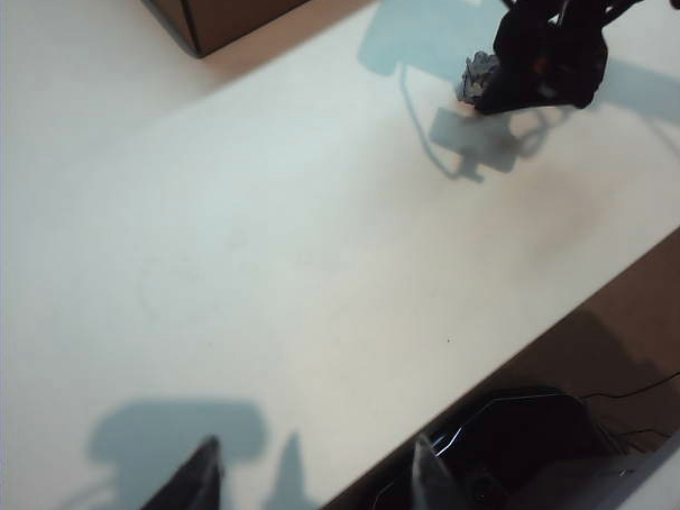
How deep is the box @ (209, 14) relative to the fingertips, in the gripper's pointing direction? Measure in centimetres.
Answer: 30.1
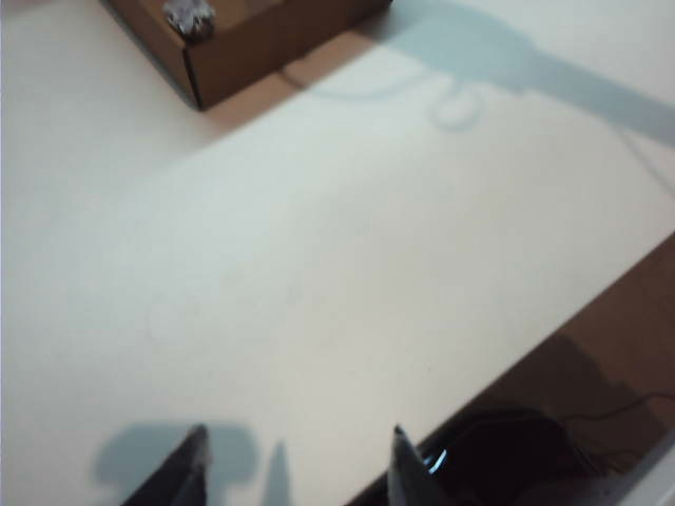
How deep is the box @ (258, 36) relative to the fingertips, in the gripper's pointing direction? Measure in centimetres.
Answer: 32.5
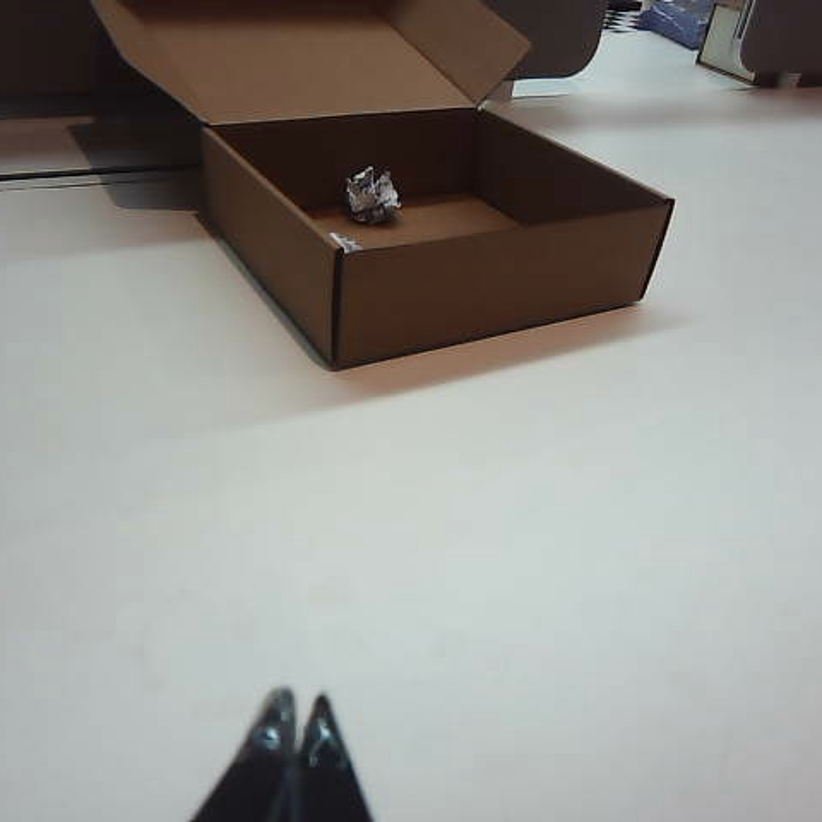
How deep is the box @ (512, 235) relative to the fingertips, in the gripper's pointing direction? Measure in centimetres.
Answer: 31.5
